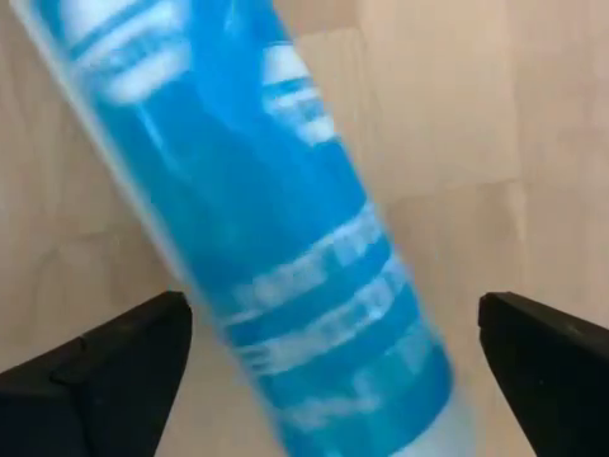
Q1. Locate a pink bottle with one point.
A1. no pink bottle visible

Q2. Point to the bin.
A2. not in view

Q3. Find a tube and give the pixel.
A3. x=293, y=255

